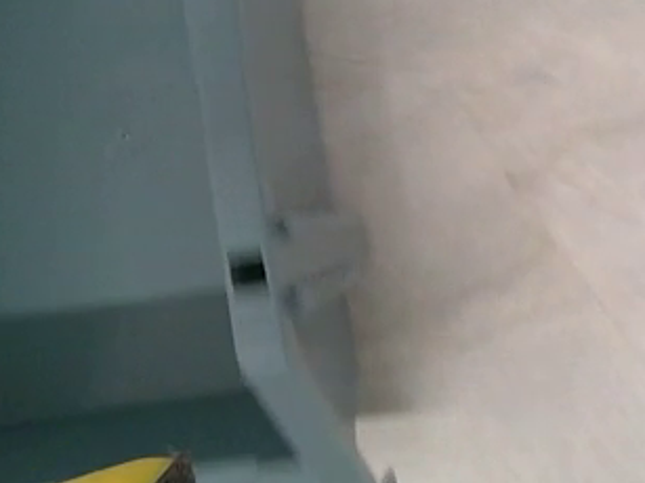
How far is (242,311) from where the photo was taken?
0.157 m

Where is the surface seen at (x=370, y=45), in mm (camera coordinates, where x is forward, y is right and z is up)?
(266, 16, 64)

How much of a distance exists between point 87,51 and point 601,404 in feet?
0.671

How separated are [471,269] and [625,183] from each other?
56mm

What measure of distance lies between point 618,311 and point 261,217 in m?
0.145

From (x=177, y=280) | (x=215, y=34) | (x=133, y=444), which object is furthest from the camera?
(x=177, y=280)

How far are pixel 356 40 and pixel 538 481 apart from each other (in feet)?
0.503

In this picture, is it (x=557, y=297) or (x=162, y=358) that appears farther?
(x=162, y=358)

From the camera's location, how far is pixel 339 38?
0.268m

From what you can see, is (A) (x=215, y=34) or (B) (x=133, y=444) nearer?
(A) (x=215, y=34)

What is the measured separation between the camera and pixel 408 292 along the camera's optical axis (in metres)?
0.267

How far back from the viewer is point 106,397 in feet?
0.946

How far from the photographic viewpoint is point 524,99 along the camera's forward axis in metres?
0.256

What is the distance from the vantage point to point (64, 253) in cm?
28.8

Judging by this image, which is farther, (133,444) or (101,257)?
(101,257)

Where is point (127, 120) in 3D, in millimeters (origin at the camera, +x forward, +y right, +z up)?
(282, -64, 41)

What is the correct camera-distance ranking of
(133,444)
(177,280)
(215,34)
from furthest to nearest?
(177,280), (133,444), (215,34)

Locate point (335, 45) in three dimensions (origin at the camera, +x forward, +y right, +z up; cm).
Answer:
(26.8, 0.4, 6.4)

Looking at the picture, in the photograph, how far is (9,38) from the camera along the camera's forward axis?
0.948ft

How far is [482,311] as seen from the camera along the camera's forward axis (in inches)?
10.32

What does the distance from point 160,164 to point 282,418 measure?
131 mm

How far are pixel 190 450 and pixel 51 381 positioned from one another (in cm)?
7.7

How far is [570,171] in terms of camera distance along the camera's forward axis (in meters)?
0.254
